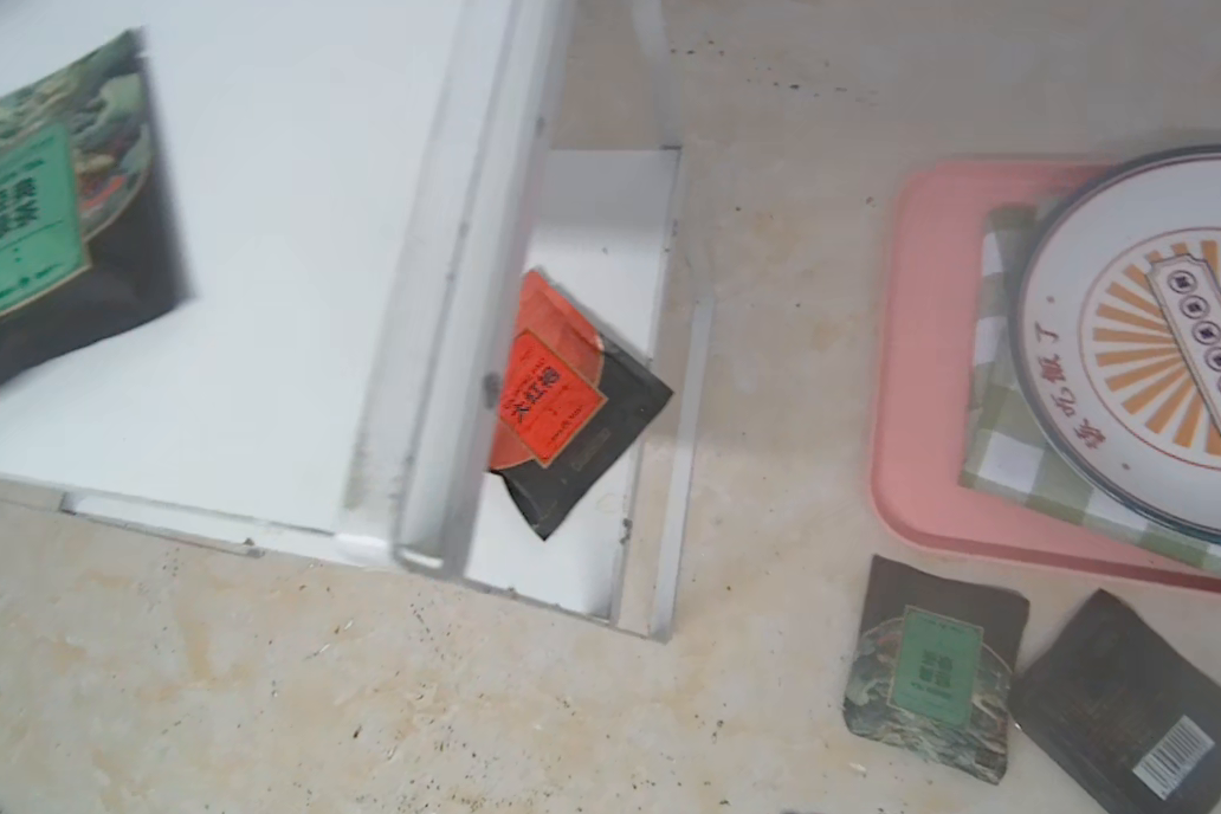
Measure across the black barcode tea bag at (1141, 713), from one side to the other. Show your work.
Actual size ≈ 7.6 cm
Edge pixels: (1080, 784), (1187, 661)
Size in the image = √((1187 − 1080)² + (784 − 661)²) = 163 px
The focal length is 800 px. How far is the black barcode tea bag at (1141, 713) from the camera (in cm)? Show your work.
Depth = focal length × actual size ÷ size in the image = 800 × 7.6 ÷ 163 = 37.3 cm
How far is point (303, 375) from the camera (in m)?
0.174
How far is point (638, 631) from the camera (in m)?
0.460
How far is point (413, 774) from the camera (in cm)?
47.4
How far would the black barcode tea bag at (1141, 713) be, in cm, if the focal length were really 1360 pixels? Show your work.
Depth = focal length × actual size ÷ size in the image = 1360 × 7.6 ÷ 163 = 63.4 cm
